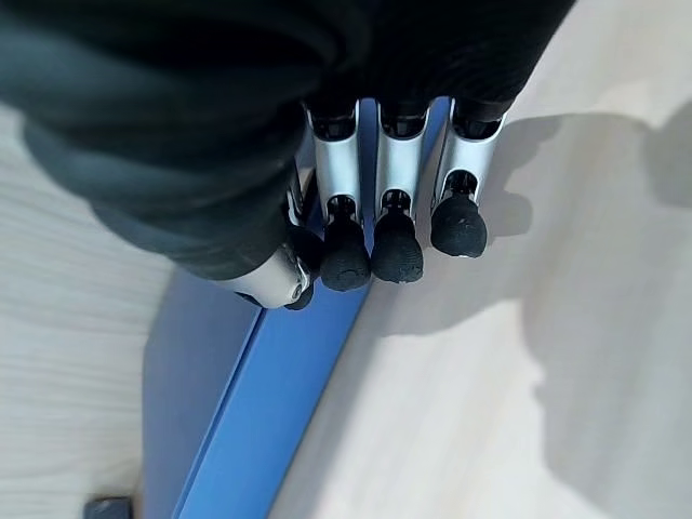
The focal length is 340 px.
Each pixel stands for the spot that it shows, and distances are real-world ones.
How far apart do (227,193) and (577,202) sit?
5.64 inches

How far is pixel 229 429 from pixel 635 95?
22.3 centimetres

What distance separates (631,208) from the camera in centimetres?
12.3

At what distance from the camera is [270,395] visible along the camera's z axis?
6.68 inches

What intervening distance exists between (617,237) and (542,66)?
0.315ft

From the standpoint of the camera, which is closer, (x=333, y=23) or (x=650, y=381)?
(x=333, y=23)

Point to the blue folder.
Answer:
[271,401]

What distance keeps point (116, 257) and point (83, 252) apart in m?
0.022

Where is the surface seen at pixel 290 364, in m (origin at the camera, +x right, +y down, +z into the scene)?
(-0.019, 0.044, 0.169)

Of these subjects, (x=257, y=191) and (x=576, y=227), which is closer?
(x=257, y=191)

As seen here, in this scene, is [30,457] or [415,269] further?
[30,457]

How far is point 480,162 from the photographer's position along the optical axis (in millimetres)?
116

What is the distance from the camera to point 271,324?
150 millimetres

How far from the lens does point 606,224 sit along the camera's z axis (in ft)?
0.419

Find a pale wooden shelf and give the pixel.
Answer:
(519, 411)

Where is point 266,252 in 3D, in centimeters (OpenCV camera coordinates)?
(-1.5, -0.6, 8.3)

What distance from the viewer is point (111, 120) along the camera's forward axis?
0.139ft

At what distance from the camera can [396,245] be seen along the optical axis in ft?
0.363

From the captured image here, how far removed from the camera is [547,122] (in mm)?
155
